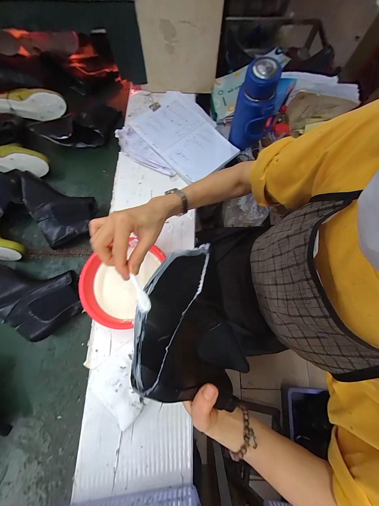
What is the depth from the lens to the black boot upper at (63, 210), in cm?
52.3
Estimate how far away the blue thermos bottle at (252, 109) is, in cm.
50.5
